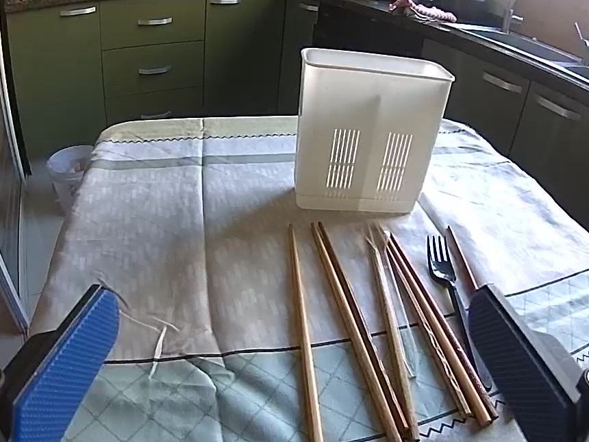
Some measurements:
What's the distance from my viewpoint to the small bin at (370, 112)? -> ~0.387 metres.
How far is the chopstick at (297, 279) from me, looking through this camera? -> ~0.351 metres.
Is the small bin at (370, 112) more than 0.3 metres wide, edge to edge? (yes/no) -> No.
